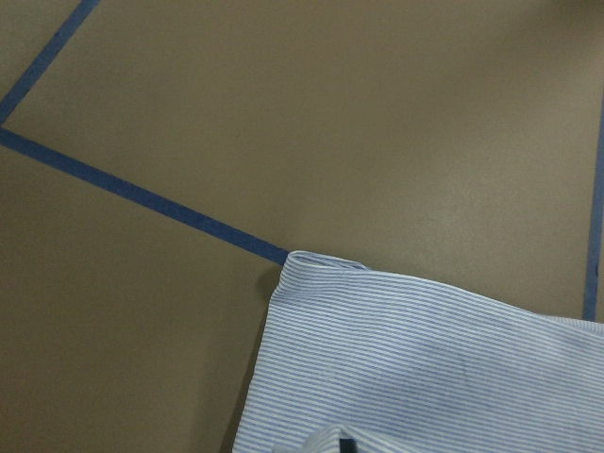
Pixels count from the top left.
Measured from the camera, the spot at pixel (170, 108) is 29.0 cm away.
Measured from the camera, the brown table at (377, 113) is 32.1 cm away.
Measured from the camera, the spot at pixel (172, 43) is 30.6 cm away.
Measured from the camera, the spot at pixel (95, 382) is 22.3 cm away.
Measured from the camera, the spot at pixel (503, 342) is 26.0 cm away.
